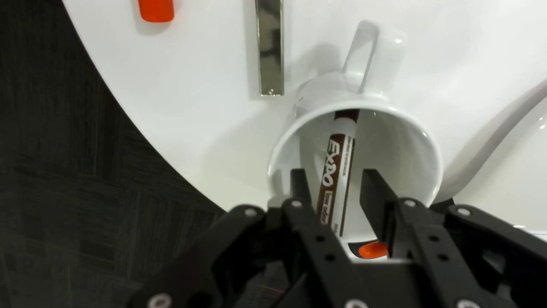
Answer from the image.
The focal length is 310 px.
What's the distance to the mug @ <401, 141> from the camera position? Reply in plain English. -> Looks like 8.1 inches.
Does the marker @ <335, 175> lie beyond 10 inches of the camera? -> no
Checking: how far is the surface at <196, 164> from my camera right now? Reply in plain English. -> It's about 10.9 inches away.
How far does the camera sit from the surface at <421, 81>? Reply in plain English. -> About 9.1 inches.
Need depth of the surface at <445, 202> from the camera. Reply in plain English. -> The camera is 10.8 inches from the surface at <445, 202>.
Using depth, how far is the mug @ <401, 141> from the marker @ <335, 175>? Reply in plain English. -> Approximately 2.5 inches.
Does the camera see the surface at <178, 226> from a shorter distance than the surface at <424, 15>? -> no
Compute the norm of the vector from the surface at <445, 202> to the surface at <421, 81>. Reply in plain English. -> About 4.4 inches apart.
